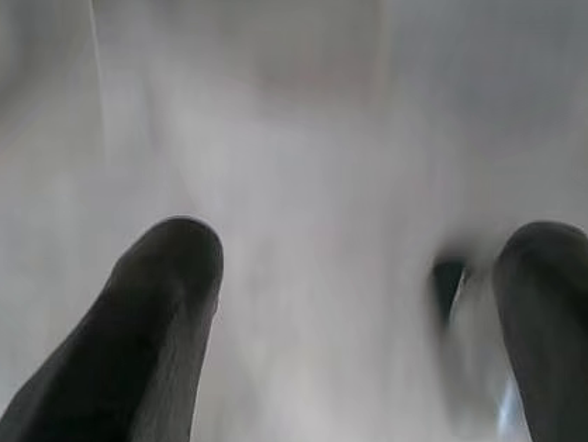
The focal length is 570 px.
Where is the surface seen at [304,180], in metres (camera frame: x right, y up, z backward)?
(0.013, 0.044, -0.631)

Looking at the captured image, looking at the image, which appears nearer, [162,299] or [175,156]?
[162,299]

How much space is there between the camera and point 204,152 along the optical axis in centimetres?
64.0

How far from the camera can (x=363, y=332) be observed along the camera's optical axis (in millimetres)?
655

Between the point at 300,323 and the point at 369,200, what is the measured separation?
0.536 ft

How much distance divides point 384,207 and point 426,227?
0.052 meters

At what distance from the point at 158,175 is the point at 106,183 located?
0.213 feet

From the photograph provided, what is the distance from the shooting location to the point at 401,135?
2.017ft

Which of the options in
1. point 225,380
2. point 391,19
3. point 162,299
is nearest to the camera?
point 162,299

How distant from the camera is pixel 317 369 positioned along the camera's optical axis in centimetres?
66.0

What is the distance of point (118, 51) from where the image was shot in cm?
63.8

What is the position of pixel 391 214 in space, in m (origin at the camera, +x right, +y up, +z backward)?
(0.110, 0.006, -0.629)

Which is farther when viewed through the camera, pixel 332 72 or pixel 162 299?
pixel 332 72

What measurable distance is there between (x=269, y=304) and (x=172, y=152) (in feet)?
0.674

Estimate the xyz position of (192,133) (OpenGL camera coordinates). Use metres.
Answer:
(-0.113, 0.097, -0.639)

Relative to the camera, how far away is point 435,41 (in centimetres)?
59.4

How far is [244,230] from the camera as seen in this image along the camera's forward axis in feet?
2.119

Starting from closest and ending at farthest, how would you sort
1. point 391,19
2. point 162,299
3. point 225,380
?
1. point 162,299
2. point 391,19
3. point 225,380

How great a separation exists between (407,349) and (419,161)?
217 millimetres

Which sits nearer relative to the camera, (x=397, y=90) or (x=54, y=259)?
(x=397, y=90)

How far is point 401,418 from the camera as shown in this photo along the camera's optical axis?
666 millimetres

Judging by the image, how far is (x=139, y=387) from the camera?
6.6 cm
